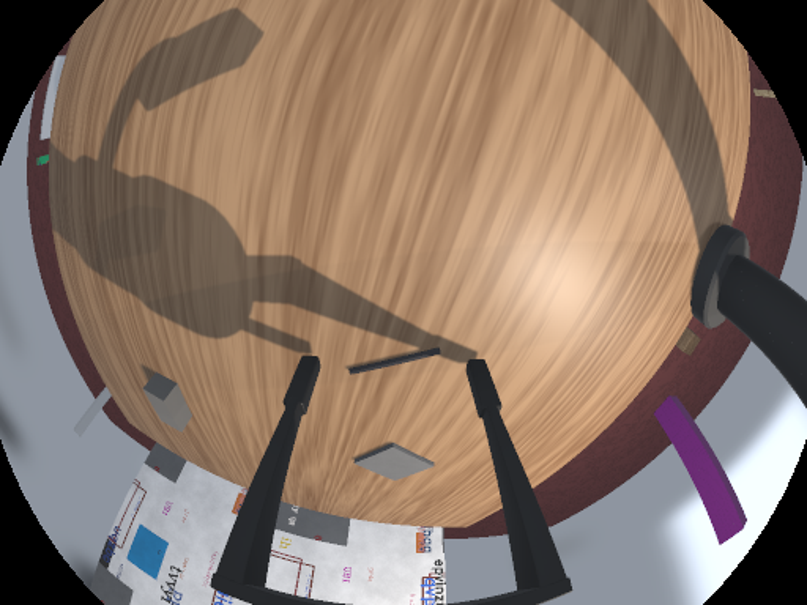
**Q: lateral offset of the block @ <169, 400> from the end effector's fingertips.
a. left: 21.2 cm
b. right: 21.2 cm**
a

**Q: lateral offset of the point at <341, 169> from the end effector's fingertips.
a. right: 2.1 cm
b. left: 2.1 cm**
b

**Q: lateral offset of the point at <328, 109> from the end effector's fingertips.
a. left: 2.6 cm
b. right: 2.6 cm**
a

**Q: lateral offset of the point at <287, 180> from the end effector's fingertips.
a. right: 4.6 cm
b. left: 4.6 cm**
b

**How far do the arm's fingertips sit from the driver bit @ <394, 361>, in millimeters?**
4 mm

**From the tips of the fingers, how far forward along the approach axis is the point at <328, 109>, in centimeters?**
0.8 cm

